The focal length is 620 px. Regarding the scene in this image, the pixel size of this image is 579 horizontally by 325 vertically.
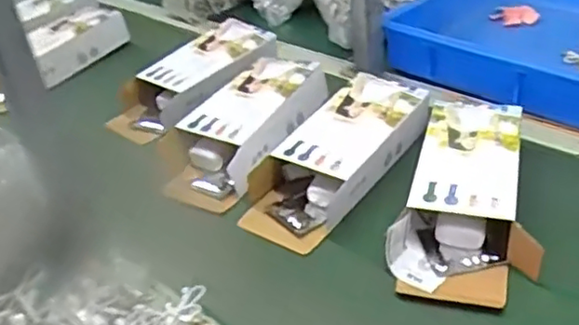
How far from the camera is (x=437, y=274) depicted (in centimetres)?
56.3

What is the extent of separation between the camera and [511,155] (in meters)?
0.605

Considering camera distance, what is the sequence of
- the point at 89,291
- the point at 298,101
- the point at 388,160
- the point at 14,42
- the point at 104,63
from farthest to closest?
the point at 104,63 → the point at 298,101 → the point at 388,160 → the point at 89,291 → the point at 14,42

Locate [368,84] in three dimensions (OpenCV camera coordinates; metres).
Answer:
(0.094, -0.093, 0.735)

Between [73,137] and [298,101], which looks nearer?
[298,101]

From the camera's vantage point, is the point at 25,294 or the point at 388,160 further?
the point at 388,160

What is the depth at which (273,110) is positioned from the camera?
2.401 ft

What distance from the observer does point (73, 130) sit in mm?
1018

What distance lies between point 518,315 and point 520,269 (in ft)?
0.134

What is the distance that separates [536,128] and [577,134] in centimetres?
4.4

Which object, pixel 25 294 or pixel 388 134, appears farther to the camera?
pixel 388 134

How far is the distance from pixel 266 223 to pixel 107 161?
0.541 meters

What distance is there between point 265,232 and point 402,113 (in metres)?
0.206

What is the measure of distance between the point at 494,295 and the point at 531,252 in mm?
49

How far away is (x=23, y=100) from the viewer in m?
0.536

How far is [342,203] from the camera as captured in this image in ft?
2.022

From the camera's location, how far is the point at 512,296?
0.531 meters

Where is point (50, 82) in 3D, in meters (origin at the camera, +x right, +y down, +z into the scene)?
(-0.372, -0.125, 0.964)

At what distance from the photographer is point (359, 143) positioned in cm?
65.4

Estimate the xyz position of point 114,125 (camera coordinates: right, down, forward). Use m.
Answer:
(-0.232, -0.049, 0.817)

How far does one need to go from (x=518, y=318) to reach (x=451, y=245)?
87 mm

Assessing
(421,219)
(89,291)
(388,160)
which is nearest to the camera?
(89,291)

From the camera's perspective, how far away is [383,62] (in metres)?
0.814
